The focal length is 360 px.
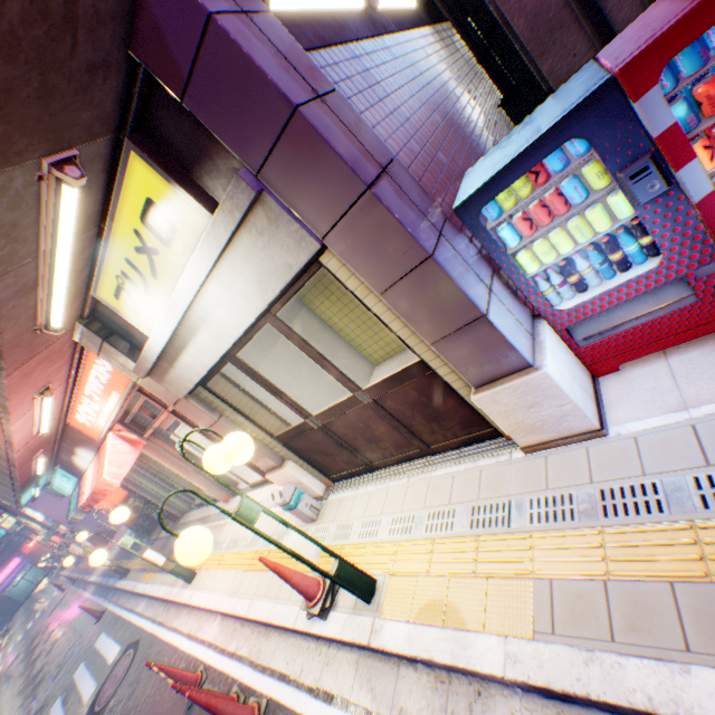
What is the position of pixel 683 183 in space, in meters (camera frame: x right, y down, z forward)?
(1.96, -1.05, 2.15)

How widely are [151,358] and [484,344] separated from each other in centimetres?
377

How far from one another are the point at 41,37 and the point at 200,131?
2.99 ft

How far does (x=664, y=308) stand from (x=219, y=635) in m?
7.21

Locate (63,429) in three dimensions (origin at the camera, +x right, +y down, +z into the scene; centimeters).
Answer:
(-679, 166, 825)

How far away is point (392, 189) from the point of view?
2.40 meters

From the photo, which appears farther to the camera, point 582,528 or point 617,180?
point 582,528

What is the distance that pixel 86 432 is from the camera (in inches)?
306

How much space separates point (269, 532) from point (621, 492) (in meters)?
5.54

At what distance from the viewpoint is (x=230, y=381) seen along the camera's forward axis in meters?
5.43

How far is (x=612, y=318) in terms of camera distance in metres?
2.89

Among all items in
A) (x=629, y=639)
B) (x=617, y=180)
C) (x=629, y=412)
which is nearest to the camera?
(x=629, y=639)

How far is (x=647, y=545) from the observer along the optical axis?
221 cm

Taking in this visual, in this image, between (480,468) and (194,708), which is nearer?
(480,468)

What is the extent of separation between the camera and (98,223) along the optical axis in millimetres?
3246

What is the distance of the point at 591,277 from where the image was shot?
2852mm

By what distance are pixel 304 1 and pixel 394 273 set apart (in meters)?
2.31

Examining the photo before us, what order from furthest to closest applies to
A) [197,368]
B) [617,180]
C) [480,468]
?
[197,368]
[480,468]
[617,180]

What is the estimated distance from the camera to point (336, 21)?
10.8ft

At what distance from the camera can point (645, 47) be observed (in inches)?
72.7

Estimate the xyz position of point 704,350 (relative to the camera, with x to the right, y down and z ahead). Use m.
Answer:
(2.66, -0.06, 2.74)

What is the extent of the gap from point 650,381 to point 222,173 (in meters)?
3.73

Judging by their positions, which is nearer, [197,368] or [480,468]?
[480,468]
